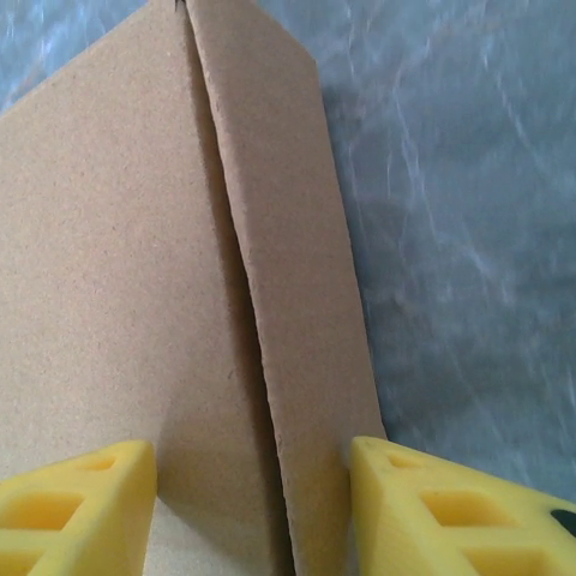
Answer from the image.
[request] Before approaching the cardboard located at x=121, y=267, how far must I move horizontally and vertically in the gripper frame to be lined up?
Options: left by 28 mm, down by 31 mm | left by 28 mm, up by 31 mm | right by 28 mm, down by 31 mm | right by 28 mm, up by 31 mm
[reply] left by 28 mm, up by 31 mm
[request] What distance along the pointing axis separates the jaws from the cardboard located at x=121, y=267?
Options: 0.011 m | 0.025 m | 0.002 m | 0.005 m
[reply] 0.025 m
